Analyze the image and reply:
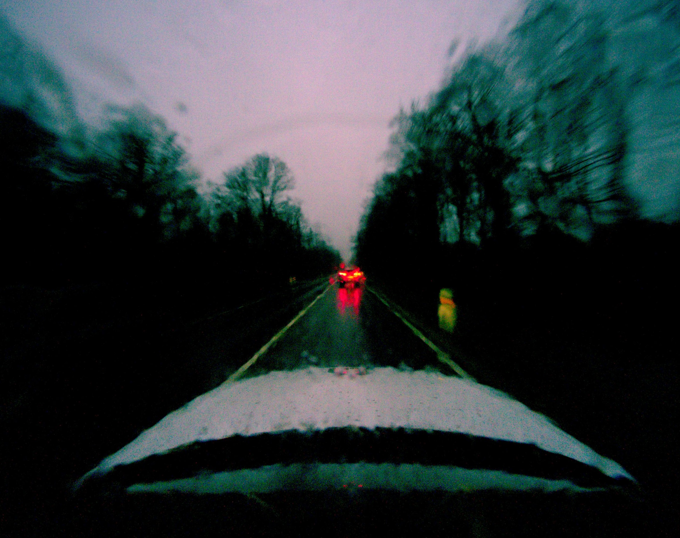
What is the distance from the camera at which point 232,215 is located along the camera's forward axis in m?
31.9

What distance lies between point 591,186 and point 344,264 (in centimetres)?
1593

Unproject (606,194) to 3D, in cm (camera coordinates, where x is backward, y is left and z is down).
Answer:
(-1040, -1088, -297)

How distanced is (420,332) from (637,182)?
1136 centimetres

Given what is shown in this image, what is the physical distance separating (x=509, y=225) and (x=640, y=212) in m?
5.38

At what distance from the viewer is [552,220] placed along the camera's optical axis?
12.4 metres

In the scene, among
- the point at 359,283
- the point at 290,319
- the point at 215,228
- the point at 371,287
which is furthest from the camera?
the point at 215,228

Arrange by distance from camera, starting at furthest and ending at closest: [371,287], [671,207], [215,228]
1. [215,228]
2. [371,287]
3. [671,207]

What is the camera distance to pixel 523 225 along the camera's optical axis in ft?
47.5

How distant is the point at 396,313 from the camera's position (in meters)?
9.06

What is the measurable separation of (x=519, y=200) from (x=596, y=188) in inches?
133

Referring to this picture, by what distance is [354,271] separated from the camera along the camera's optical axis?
22.6 meters

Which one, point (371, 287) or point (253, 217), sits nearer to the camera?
point (371, 287)

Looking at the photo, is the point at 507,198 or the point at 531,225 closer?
the point at 507,198

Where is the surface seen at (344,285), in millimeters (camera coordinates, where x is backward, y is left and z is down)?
(-22502, -373, 1445)

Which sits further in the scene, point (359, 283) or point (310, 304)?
point (359, 283)

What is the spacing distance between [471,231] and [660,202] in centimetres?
1665

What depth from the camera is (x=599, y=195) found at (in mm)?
10563

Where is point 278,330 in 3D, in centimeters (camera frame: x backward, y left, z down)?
(-657, 154, 153)

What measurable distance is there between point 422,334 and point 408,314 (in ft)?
7.65

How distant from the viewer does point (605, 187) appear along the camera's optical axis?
35.0 ft

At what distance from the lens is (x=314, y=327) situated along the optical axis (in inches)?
274

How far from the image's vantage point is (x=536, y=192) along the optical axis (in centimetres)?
1066
